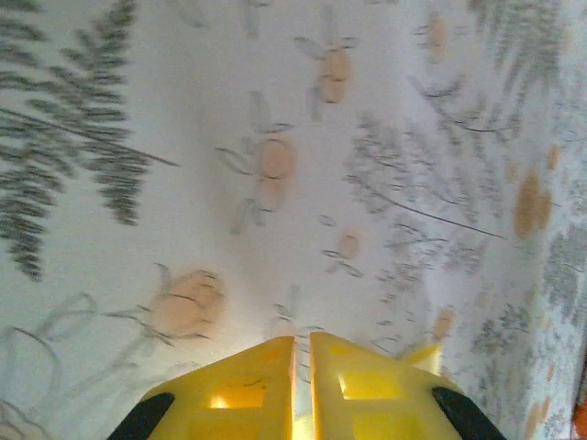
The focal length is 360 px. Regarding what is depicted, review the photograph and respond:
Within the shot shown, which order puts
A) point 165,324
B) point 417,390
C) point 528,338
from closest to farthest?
point 417,390, point 165,324, point 528,338

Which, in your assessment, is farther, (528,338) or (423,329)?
(528,338)

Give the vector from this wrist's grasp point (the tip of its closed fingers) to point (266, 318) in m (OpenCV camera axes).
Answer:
(-0.011, -0.006, 0.011)

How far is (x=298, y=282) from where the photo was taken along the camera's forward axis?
0.111 m

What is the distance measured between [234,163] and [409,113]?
8.0cm

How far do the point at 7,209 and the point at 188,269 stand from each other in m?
0.037

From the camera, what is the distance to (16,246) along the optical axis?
64 mm

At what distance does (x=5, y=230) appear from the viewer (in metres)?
0.063

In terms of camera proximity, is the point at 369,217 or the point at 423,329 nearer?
the point at 369,217

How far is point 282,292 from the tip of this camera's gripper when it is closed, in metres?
0.020

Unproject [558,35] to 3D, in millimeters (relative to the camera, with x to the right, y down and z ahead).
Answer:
(175, -124, 236)

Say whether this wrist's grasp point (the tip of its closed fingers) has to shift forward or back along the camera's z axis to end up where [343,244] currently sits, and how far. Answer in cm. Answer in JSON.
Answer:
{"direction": "forward", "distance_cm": 2.9}

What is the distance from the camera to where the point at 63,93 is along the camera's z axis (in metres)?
0.066

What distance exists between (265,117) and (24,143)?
0.053m

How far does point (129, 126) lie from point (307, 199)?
0.053 meters

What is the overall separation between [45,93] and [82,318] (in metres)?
0.044

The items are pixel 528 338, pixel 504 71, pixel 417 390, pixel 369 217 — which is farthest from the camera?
pixel 528 338

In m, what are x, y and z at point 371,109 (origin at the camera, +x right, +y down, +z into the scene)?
(0.026, -0.038, 0.123)

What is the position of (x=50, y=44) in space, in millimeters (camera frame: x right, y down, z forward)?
(-44, -32, 64)

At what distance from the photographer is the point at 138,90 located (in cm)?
7.4

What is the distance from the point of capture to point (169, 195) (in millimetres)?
81

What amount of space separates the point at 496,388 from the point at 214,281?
0.807ft

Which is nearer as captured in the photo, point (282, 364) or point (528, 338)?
point (282, 364)

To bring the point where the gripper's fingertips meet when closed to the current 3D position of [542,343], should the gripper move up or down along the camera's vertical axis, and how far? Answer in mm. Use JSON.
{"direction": "down", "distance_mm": 75}

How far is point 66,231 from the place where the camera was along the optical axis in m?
0.069

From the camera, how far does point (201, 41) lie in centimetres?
8.1

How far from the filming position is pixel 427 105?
14.6cm
